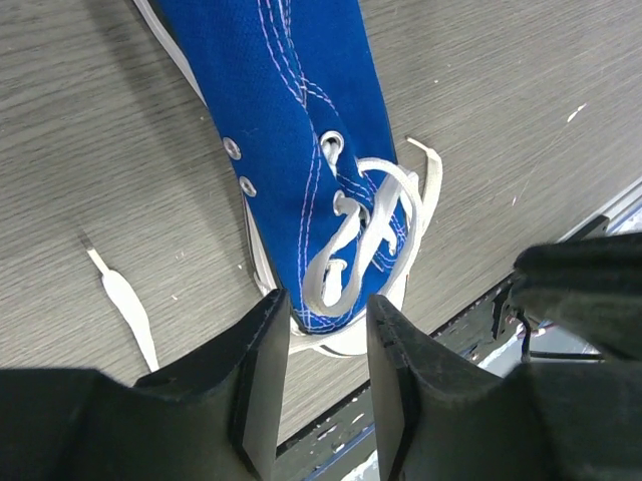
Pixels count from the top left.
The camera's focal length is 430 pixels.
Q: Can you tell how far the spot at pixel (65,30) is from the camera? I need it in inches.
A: 5.4 inches.
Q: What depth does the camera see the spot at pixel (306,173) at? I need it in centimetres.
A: 14.1 centimetres.
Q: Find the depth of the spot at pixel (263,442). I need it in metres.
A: 0.085 metres.
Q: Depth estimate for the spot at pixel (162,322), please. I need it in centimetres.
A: 21.1 centimetres.
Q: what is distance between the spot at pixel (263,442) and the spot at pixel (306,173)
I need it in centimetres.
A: 8.4 centimetres.
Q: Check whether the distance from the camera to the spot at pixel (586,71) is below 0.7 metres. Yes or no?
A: Yes.
